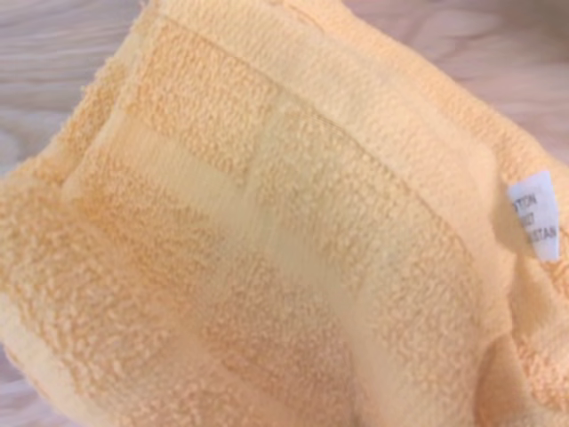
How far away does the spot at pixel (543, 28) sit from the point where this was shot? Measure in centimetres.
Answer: approx. 19.1 cm
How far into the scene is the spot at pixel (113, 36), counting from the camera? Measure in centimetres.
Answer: approx. 19.4 cm
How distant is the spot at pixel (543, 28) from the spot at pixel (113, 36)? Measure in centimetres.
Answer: approx. 15.4 cm
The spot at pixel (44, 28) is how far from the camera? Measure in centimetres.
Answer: approx. 19.5 cm
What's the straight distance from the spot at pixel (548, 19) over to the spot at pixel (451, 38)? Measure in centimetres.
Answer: approx. 3.6 cm
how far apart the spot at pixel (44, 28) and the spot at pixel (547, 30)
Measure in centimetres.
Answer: approx. 18.1 cm
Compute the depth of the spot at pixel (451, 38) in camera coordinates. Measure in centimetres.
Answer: approx. 19.1 cm
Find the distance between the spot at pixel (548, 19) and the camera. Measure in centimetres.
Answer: approx. 19.2 cm
